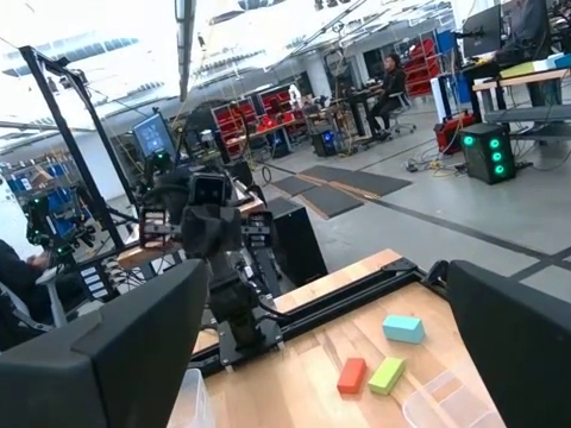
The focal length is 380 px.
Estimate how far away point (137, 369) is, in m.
0.068
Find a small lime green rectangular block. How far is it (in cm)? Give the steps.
Position in the image: (389, 370)
Edges: (374, 393), (398, 358)
Apparent span = √((398 - 374)² + (393 - 358)²) = 42 px
Real span ≈ 6.4 cm
Depth = focal length × real span / apparent span = 380 × 6.4 / 42 = 57.9 cm
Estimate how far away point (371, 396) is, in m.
0.550
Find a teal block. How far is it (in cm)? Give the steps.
Position in the image: (403, 327)
Edges: (383, 326), (424, 331)
Apparent span = √((424 - 383)² + (331 - 326)²) = 41 px
Real span ≈ 6.8 cm
Depth = focal length × real span / apparent span = 380 × 6.8 / 41 = 63.0 cm
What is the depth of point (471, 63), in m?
4.030
